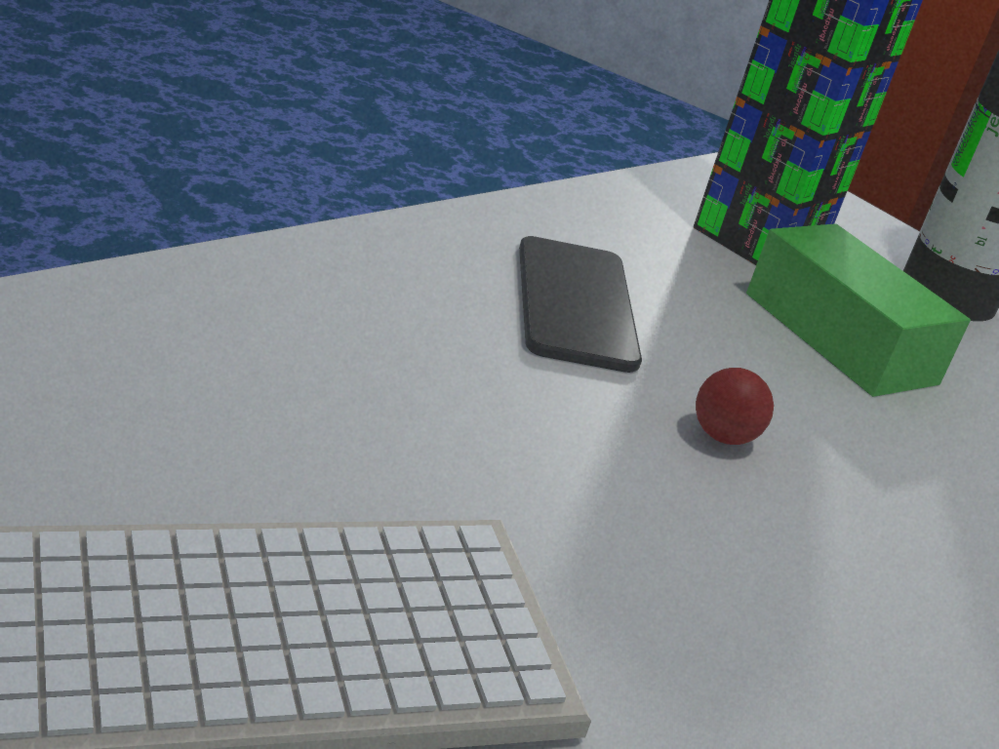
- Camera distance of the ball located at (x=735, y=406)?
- About 775 millimetres
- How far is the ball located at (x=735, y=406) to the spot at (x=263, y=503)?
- About 274 millimetres
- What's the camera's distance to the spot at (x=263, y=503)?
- About 662 millimetres
